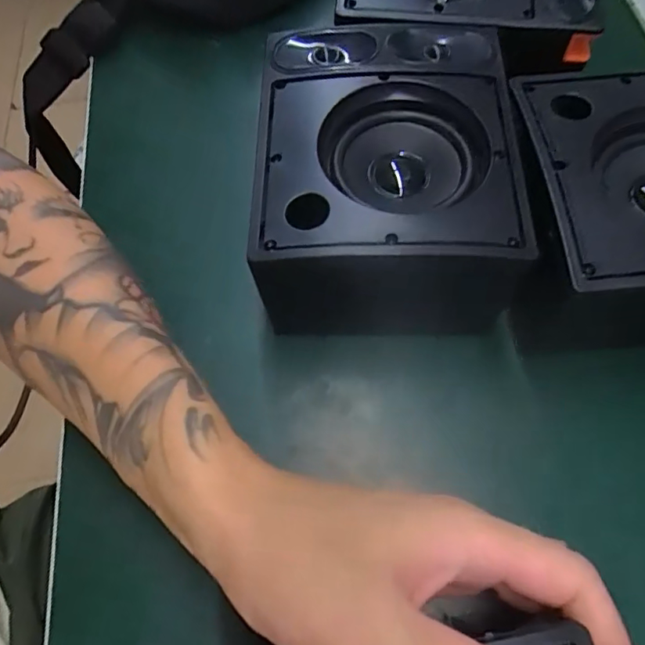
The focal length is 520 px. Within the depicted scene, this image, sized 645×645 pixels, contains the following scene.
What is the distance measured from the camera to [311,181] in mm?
230

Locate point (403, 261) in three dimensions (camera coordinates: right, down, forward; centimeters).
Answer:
(3.3, -2.5, 21.6)

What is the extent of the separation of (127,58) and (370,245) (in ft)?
0.887

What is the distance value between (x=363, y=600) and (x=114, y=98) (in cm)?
38.1

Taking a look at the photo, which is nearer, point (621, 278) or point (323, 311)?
point (621, 278)

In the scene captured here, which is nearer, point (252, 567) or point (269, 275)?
point (252, 567)

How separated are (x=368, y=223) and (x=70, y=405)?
149mm

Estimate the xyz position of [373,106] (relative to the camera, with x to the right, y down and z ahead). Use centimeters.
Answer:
(2.5, -10.6, 25.7)

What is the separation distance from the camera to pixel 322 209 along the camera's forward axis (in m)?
0.225

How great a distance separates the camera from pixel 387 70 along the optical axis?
0.255 metres

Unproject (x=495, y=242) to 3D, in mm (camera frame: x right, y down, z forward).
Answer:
(71, -33, 215)

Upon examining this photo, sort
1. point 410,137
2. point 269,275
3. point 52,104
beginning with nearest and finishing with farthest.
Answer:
point 269,275 < point 410,137 < point 52,104

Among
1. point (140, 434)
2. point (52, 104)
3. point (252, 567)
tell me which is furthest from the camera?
point (52, 104)

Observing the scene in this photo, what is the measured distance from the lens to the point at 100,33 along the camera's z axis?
355 mm

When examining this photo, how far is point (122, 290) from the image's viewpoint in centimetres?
23.7

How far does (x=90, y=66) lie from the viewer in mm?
374

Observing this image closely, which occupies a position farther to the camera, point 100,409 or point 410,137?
point 410,137

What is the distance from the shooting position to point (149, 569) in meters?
0.241

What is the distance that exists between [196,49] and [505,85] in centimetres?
23.8

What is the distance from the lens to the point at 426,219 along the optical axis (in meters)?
0.218

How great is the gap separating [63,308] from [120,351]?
0.036 meters

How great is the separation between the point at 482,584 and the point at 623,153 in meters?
0.203

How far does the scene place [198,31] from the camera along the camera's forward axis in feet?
1.254
